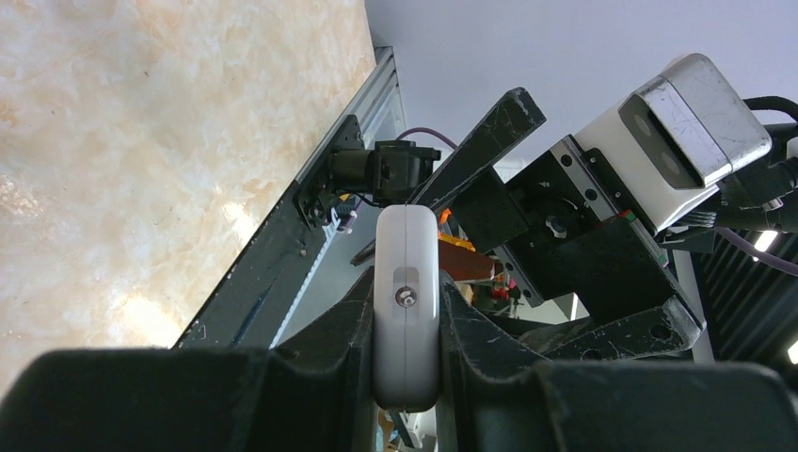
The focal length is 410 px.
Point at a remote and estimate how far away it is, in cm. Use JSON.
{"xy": [406, 282], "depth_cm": 10.5}
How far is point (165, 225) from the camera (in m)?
0.330
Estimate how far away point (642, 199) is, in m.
0.187
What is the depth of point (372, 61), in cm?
69.5
